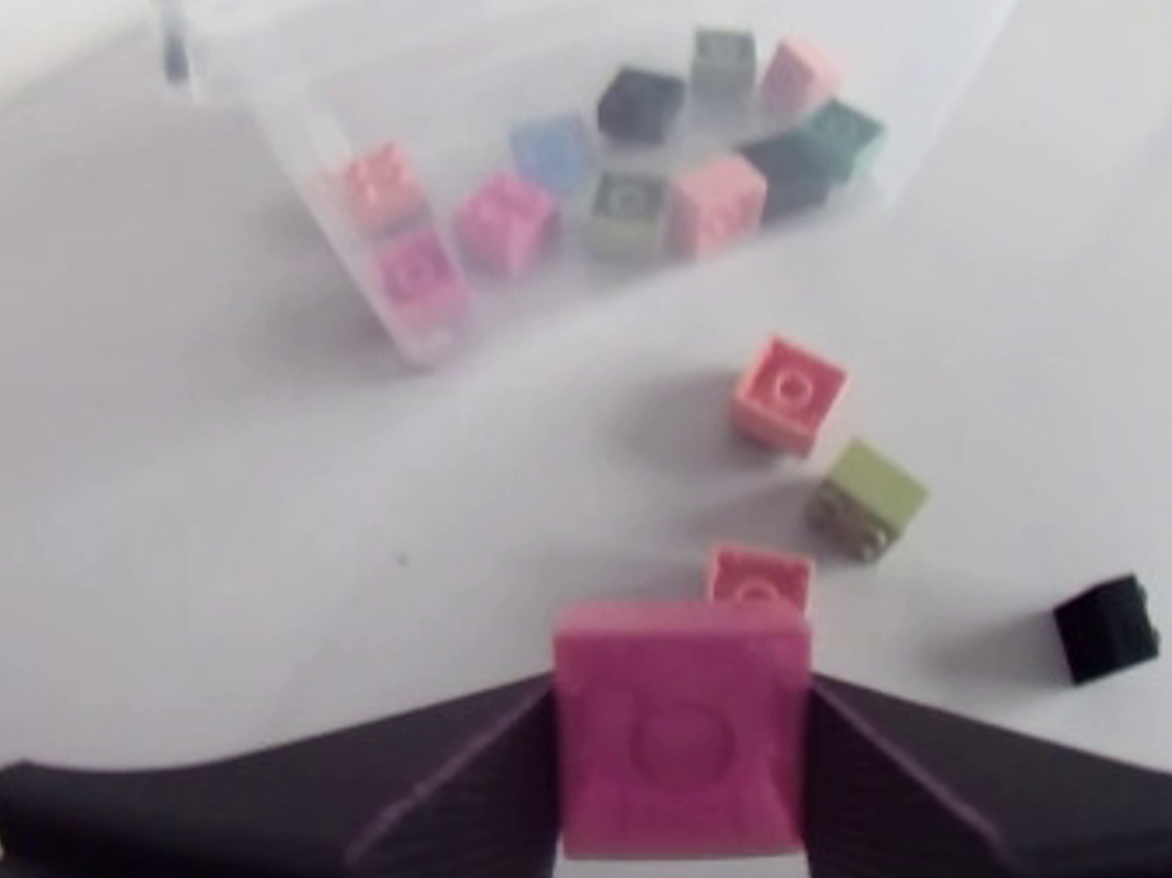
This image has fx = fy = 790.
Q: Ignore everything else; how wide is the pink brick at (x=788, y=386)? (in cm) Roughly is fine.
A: Width-wise, the pink brick at (x=788, y=386) comes in at 3 centimetres.
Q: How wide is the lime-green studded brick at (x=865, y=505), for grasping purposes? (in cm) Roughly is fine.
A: The true width of the lime-green studded brick at (x=865, y=505) is 3 centimetres.
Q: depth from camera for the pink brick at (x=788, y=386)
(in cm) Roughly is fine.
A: The distance from the camera to the pink brick at (x=788, y=386) is 28 centimetres.
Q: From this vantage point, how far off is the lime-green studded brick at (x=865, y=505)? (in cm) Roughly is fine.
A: The depth of the lime-green studded brick at (x=865, y=505) is 24 centimetres.
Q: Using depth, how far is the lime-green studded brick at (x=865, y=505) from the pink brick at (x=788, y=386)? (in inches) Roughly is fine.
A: The segment joining the lime-green studded brick at (x=865, y=505) and the pink brick at (x=788, y=386) has a length of 2 inches.
